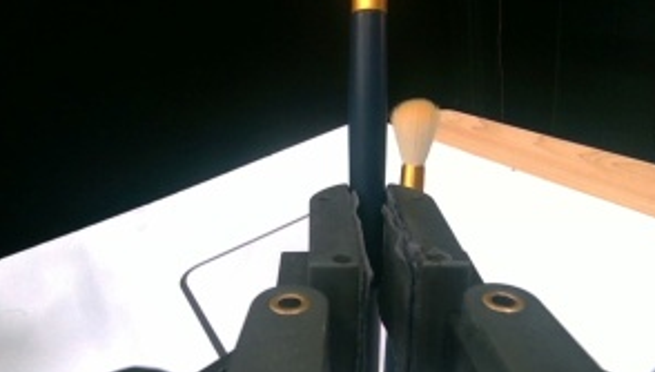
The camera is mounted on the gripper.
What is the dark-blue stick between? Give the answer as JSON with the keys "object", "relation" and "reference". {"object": "dark-blue stick", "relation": "between", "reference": "gripper jaws"}
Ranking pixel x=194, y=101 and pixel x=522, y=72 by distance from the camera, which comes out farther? Pixel x=522, y=72
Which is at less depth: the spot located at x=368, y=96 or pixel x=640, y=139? The spot located at x=368, y=96
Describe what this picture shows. A dark gripper holds a slim dark-blue handle with a gold-coloured end over a white surface, with a soft-bristled brush behind it and a strip of light wood to the right, against a black background.
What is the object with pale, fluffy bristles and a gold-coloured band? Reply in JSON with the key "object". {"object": "brush"}
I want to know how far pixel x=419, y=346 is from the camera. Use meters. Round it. 0.08 meters
